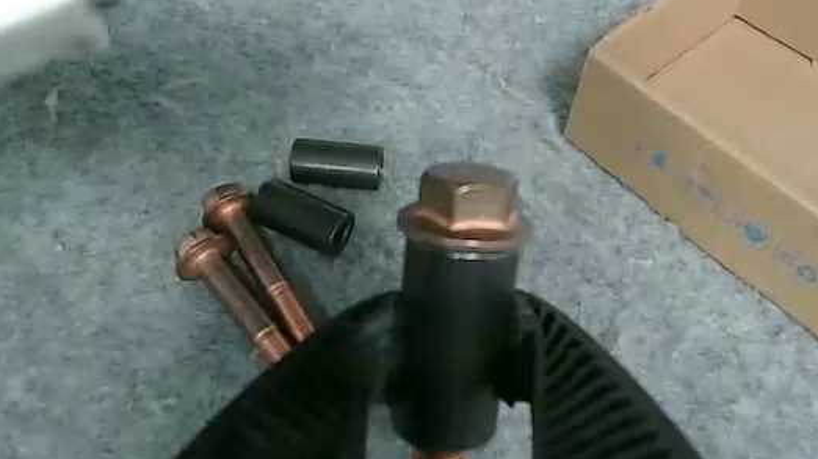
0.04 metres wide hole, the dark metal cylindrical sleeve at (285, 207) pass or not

Yes.

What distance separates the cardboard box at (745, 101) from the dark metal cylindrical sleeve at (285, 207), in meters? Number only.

0.222

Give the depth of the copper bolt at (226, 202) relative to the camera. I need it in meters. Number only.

0.254

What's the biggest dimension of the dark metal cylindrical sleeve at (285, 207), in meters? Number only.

0.037

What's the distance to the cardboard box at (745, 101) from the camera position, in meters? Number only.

0.344

